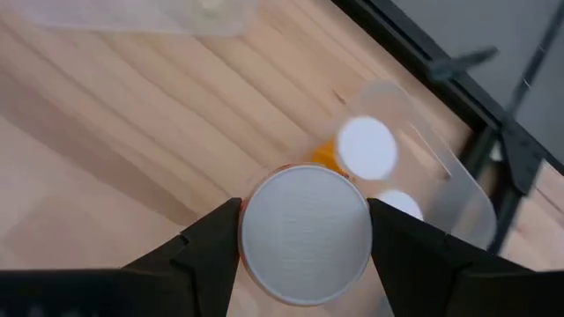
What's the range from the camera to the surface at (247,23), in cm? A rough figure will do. 27 cm
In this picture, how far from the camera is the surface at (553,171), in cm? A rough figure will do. 34 cm
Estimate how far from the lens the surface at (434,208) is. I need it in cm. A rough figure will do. 29 cm
